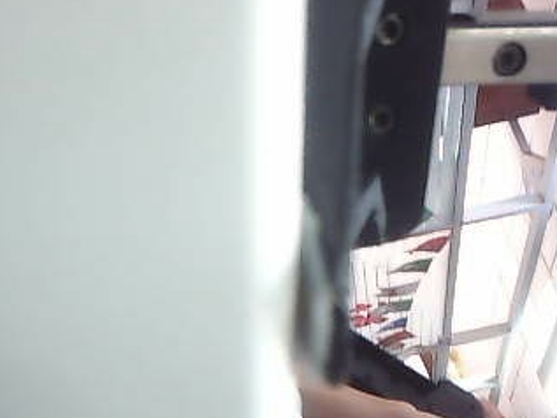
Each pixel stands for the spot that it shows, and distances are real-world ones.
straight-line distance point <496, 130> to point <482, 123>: 0.14m.
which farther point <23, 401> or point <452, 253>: Point <452, 253>.
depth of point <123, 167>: 0.08m.
